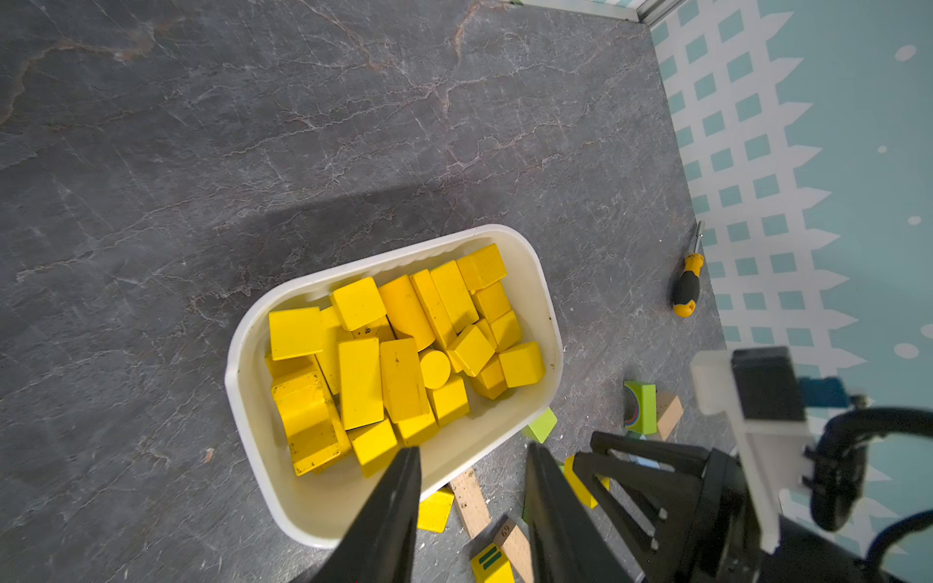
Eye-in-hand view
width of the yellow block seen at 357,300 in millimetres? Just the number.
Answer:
32
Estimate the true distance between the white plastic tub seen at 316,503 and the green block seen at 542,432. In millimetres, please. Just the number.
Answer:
209
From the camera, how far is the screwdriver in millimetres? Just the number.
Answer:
506
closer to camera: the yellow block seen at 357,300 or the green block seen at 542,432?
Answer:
yellow block
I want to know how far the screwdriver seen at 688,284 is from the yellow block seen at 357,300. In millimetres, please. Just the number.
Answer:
499
